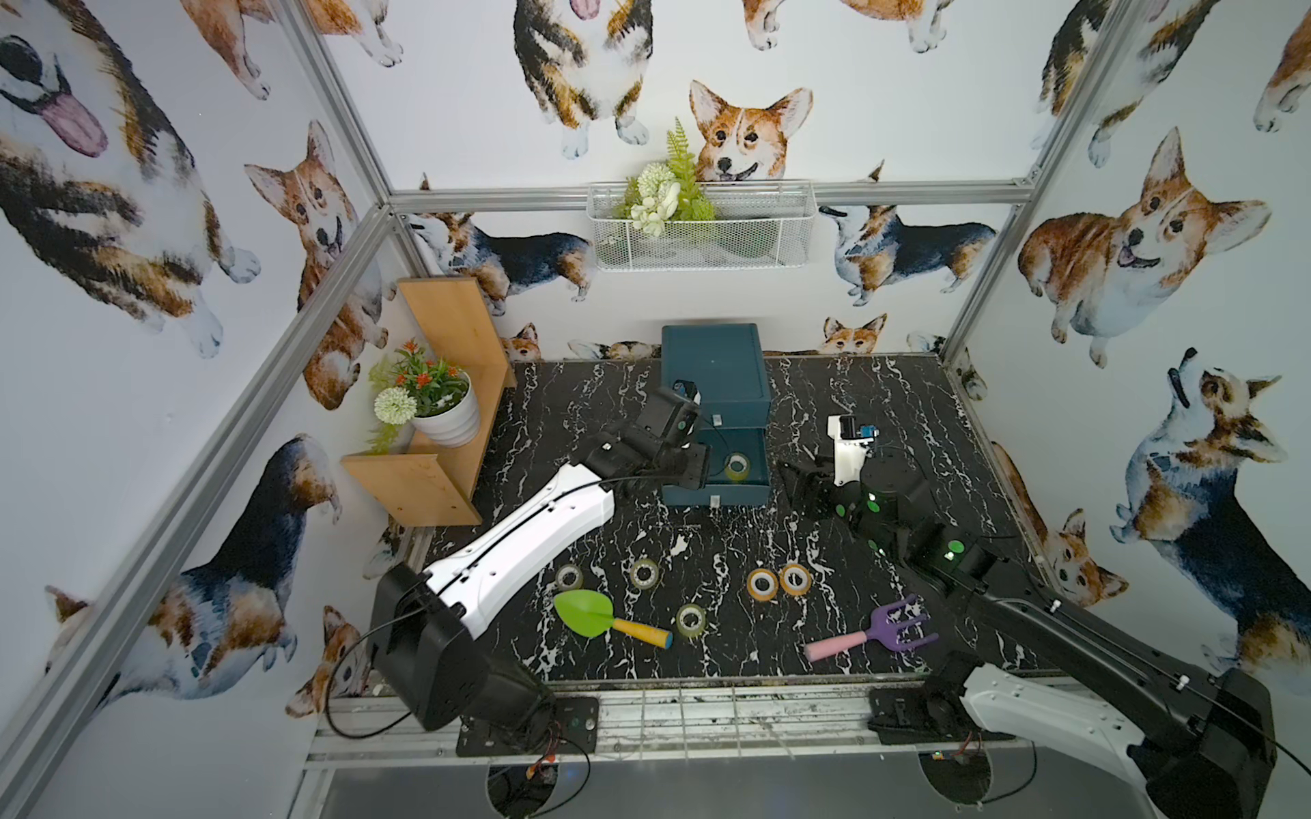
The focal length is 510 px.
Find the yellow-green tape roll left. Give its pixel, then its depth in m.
(569, 577), 0.899 m
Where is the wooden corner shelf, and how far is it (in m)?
(431, 483), 0.839 m
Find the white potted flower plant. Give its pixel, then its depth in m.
(412, 390), 0.888 m
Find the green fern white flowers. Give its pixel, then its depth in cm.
(660, 193), 80.6 cm
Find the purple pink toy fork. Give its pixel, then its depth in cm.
(886, 630), 83.9 cm
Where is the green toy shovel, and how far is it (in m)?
(589, 612), 0.846 m
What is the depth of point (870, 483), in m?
0.56
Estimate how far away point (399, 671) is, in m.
0.44
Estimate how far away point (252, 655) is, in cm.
64.2
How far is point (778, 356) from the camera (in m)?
1.28
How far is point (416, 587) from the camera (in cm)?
42.8
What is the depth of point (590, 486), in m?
0.52
